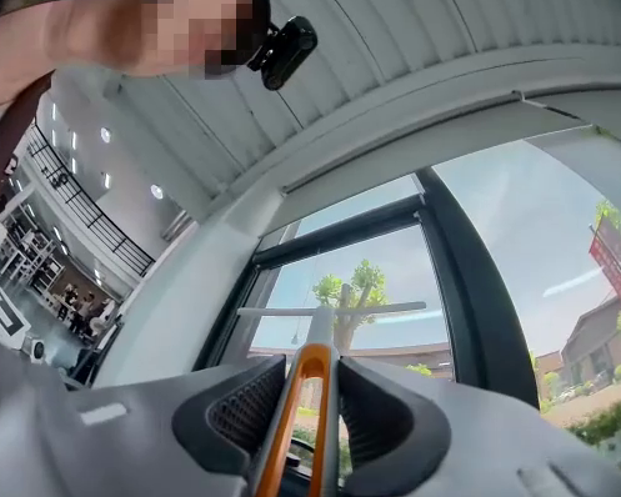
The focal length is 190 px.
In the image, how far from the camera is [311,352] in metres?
0.108

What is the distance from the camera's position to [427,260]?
0.522 meters

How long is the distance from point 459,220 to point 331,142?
104.7cm

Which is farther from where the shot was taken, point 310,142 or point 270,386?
point 310,142

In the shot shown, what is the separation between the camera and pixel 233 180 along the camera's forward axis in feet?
6.072

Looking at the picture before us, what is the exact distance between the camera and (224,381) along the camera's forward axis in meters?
0.063

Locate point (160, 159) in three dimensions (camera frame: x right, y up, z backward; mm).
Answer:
(-1592, 977, -1629)

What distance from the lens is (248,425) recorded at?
0.066 m

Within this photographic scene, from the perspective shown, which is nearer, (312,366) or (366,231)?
(312,366)

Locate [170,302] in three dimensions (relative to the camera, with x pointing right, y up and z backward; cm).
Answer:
(-55.0, -20.3, -62.5)

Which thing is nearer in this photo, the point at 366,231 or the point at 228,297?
the point at 366,231

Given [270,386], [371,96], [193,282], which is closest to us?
[270,386]

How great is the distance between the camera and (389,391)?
0.189 feet

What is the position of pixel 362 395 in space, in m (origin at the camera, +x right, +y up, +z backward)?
(0.025, -0.069, -0.072)

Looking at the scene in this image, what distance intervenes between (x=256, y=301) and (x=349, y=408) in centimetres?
87.4

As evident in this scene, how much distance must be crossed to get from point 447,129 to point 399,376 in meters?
1.191

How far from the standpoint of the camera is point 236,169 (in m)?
1.765

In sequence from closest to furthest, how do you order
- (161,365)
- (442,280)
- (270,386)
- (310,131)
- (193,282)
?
(270,386)
(442,280)
(161,365)
(193,282)
(310,131)

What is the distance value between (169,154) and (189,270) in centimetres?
181.2

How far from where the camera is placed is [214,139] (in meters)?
1.591

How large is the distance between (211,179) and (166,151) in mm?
619

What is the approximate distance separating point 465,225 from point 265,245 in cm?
95.3

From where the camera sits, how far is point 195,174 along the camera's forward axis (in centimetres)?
188.1
